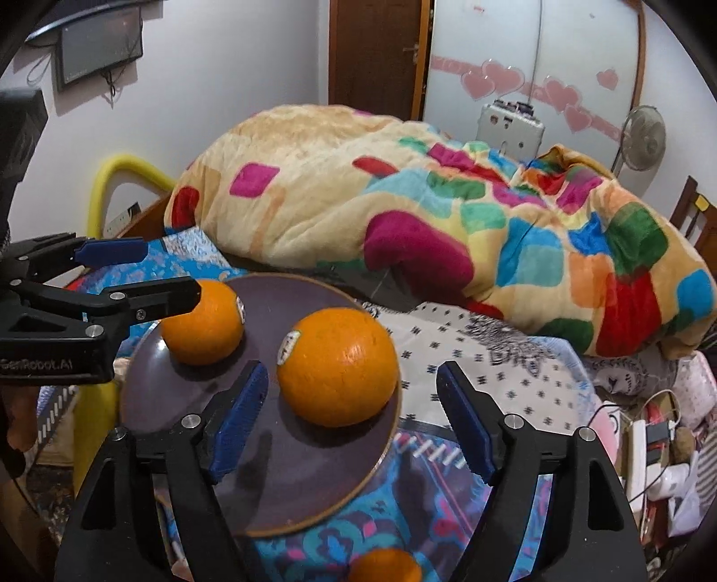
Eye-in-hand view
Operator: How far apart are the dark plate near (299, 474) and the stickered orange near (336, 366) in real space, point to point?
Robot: It comes to 2.8 in.
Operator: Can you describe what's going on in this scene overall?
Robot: Black gripper jaws with blue pads are held over a bed in a bedroom, near some oranges and a dark round plate. A colourful patterned blanket is heaped behind them, and further back are a door, a cupboard and a fan.
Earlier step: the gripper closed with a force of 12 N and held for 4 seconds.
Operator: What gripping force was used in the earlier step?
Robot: 12 N
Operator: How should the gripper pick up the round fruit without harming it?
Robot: Close the jaws gently around its middle and use only enough force to stop it slipping, so the skin isn't bruised.
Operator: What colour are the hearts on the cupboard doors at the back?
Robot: The hearts are pink.
